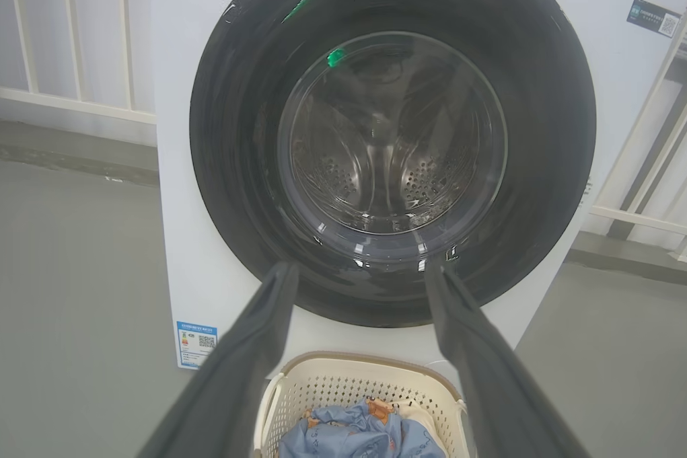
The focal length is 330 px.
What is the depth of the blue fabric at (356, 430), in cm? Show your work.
Real span ≈ 20.6 cm
Edges: (290, 430), (426, 430)
Span in the image = 426 - 290 = 136 px
Depth = focal length · real span / span in the image = 330 · 20.6 / 136 = 50.0 cm
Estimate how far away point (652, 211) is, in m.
1.48
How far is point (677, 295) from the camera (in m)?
1.34
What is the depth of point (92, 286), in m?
0.77
